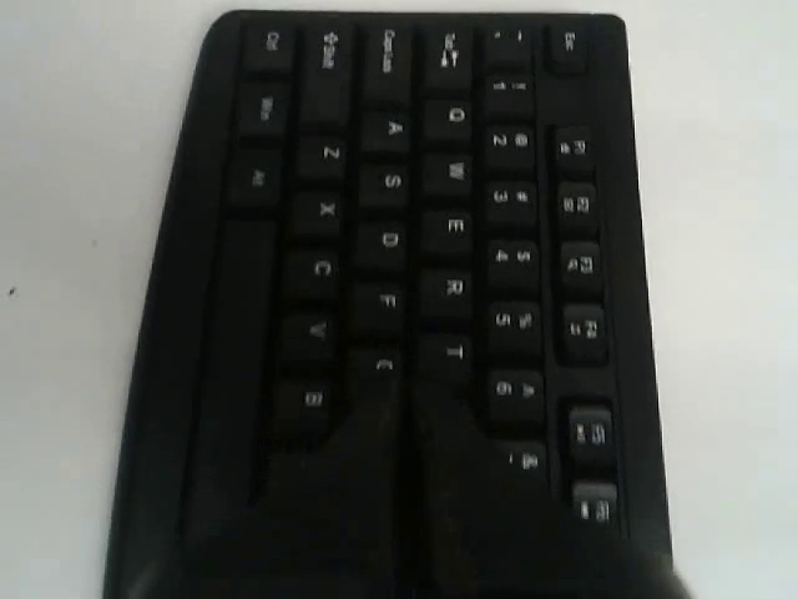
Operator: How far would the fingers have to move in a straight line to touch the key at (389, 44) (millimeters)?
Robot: 131 millimeters
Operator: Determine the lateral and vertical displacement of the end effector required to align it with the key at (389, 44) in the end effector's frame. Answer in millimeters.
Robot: left 3 millimeters, up 73 millimeters
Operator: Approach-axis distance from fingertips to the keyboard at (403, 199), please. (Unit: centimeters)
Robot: 7.6 centimeters
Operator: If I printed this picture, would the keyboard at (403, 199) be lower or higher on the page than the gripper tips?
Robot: higher
